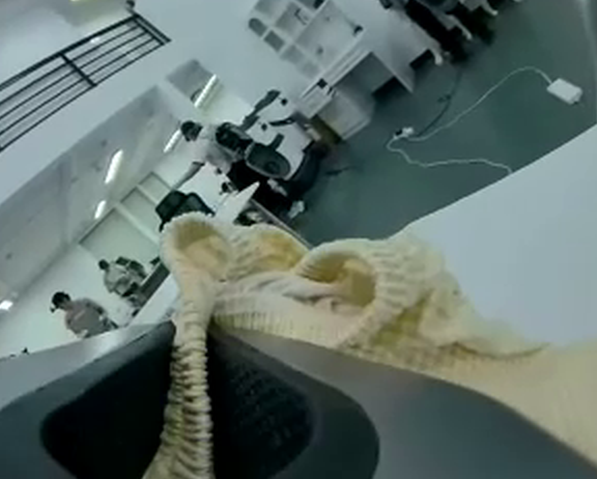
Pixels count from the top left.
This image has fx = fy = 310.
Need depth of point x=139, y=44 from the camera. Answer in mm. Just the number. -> 3729
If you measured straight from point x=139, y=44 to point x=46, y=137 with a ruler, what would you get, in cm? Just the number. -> 231.6
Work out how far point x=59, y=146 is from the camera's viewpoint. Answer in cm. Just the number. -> 261.5
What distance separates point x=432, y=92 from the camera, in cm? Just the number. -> 265.9
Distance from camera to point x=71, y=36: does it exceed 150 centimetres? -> yes
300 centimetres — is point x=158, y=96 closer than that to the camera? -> no
